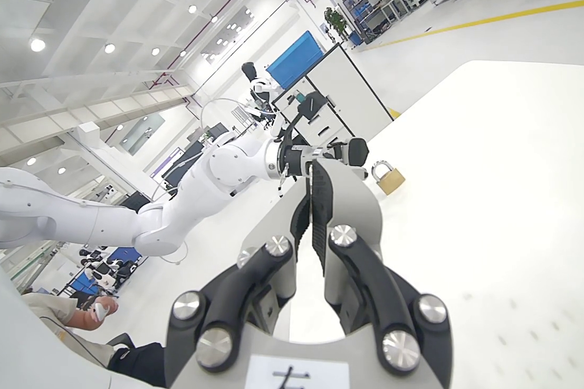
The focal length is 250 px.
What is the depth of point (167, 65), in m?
6.236
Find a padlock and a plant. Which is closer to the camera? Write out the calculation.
Padlock: at (392, 180), depth ~ 46.0 cm
Plant: at (335, 20), depth ~ 587.5 cm
Comparison: 46.0 < 587.5
Answer: padlock
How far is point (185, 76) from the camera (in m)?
6.299
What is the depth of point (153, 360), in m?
0.961
